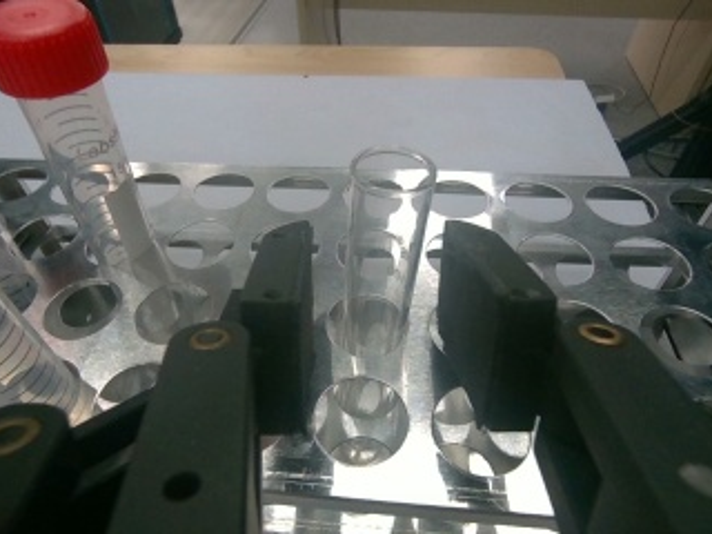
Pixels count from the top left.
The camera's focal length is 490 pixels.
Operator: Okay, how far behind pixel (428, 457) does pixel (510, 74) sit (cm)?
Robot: 30.2
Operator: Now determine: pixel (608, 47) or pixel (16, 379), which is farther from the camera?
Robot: pixel (608, 47)
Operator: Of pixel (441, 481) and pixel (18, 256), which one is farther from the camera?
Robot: pixel (18, 256)
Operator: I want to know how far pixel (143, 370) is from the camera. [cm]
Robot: 10.5
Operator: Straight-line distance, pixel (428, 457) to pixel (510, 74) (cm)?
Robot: 37.5
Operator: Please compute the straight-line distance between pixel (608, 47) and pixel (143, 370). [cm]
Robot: 234.3
